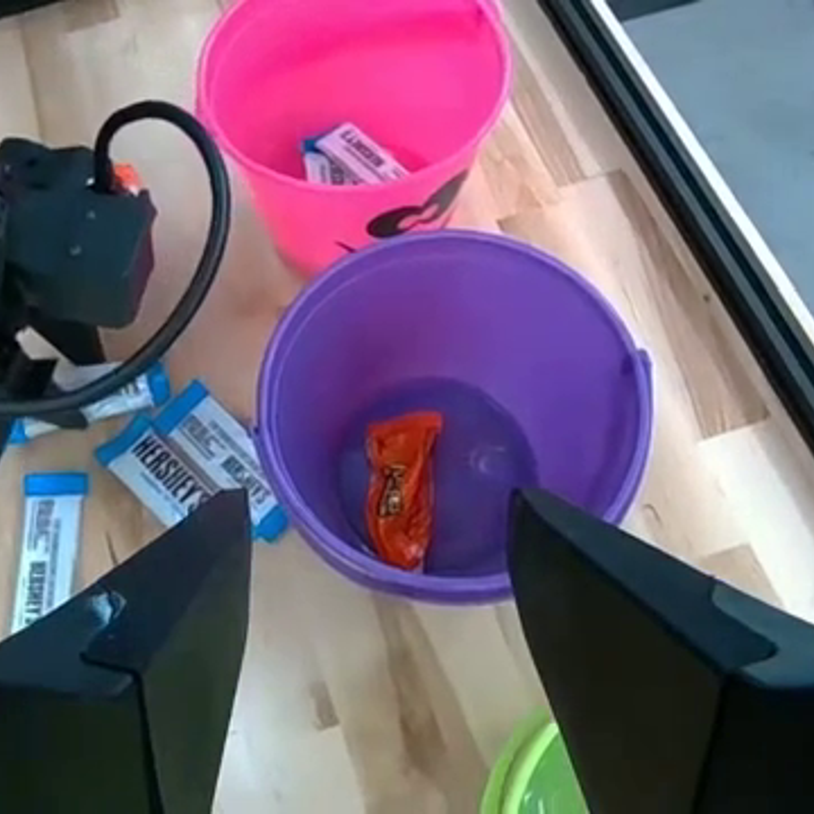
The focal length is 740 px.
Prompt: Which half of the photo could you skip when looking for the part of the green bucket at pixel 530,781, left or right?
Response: left

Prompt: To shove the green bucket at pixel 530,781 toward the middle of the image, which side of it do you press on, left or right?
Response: right

